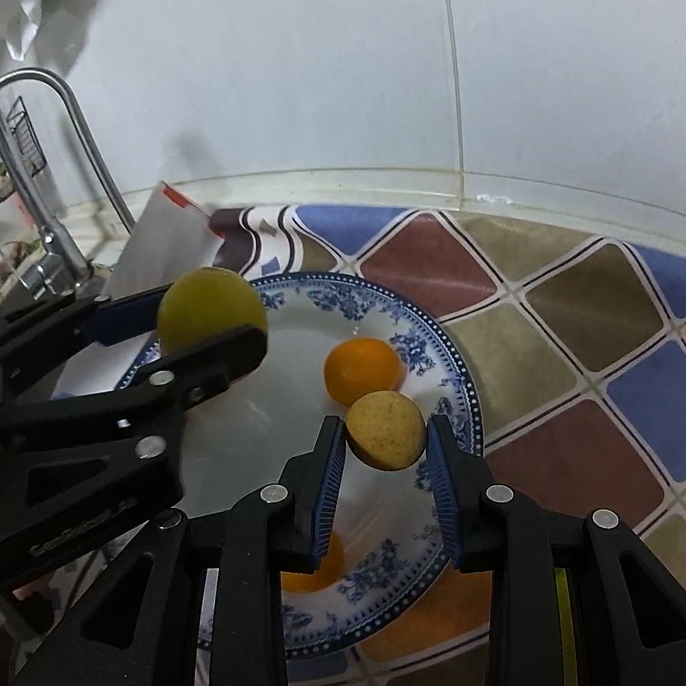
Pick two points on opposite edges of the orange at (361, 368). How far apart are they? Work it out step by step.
Actual size: about 3.6 cm
Opposite edges: (324, 382), (397, 355)
Apparent size = sqrt((397 - 324)^2 + (382 - 355)^2) = 78 px
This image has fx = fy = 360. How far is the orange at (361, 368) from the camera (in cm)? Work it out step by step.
Distance = focal length * actual size / apparent size = 360 * 3.6 / 78 = 16.6 cm
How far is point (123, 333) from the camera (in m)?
0.13
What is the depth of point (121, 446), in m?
0.07
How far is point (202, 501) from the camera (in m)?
0.14
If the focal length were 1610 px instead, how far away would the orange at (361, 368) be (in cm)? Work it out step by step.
Distance = focal length * actual size / apparent size = 1610 * 3.6 / 78 = 74.3 cm
